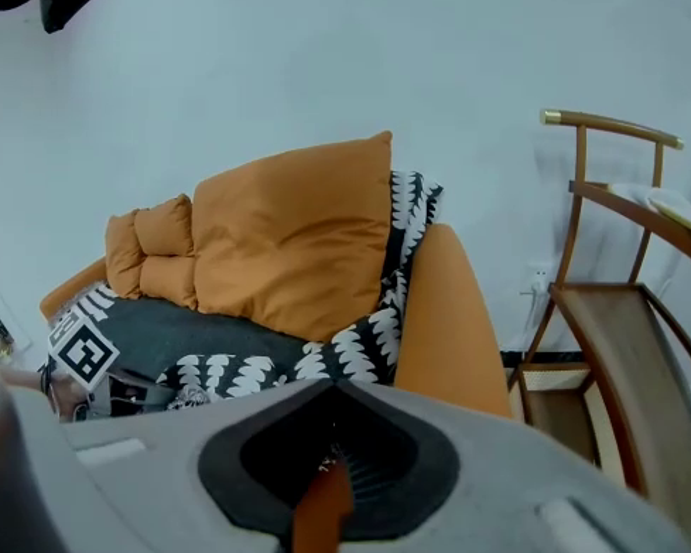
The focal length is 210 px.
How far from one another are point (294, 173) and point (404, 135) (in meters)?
0.24

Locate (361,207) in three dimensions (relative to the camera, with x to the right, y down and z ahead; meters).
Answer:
(0.024, -0.108, 0.326)

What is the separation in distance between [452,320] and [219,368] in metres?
0.33

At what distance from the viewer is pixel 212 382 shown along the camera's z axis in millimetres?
274

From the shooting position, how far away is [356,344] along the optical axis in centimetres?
30.2

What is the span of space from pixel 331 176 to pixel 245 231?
200mm

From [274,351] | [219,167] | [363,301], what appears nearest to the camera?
[363,301]

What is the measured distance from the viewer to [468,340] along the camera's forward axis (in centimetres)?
18.2

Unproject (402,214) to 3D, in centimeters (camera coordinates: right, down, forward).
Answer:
(11.1, -12.2, 40.6)

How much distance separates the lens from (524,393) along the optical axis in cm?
42.3

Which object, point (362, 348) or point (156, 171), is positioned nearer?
point (362, 348)

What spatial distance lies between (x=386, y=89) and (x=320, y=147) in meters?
0.20

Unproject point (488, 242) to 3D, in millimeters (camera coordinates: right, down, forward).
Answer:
(339, -80, 455)

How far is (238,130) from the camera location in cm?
46.1

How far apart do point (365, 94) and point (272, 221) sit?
326 millimetres

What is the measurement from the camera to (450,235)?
0.40m

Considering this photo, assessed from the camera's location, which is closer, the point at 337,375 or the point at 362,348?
the point at 337,375

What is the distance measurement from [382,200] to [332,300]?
7.05 inches

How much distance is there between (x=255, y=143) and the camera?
0.47 metres

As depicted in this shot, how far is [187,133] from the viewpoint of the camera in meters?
0.49

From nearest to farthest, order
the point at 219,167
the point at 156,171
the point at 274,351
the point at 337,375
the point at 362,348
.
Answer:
the point at 337,375 → the point at 362,348 → the point at 274,351 → the point at 219,167 → the point at 156,171

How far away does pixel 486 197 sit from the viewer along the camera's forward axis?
40.7cm

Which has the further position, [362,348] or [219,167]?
[219,167]
